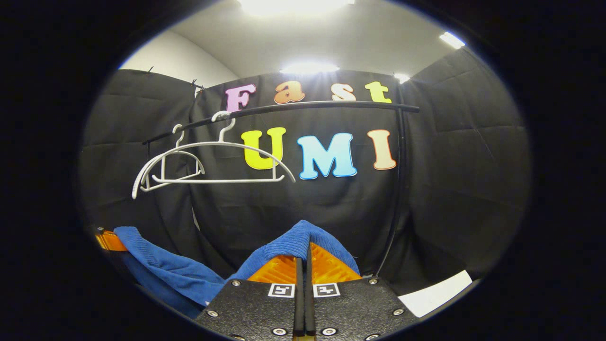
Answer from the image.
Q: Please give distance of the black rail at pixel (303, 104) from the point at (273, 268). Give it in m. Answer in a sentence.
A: The vector from the black rail at pixel (303, 104) to the point at (273, 268) has a length of 0.318 m.
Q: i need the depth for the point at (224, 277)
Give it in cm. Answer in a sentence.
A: Along the camera's viewing axis, the point at (224, 277) is 90.0 cm out.
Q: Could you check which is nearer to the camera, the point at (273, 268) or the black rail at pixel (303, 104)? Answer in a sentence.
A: Comparing the point at (273, 268) with the black rail at pixel (303, 104), the nearer to the camera is the point at (273, 268).
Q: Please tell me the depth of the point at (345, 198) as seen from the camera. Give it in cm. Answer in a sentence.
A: Looking through the camera, the point at (345, 198) is about 93.2 cm away.
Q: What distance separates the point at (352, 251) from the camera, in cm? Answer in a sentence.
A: The depth of the point at (352, 251) is 96.7 cm.
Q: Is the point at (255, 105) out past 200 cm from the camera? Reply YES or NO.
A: NO
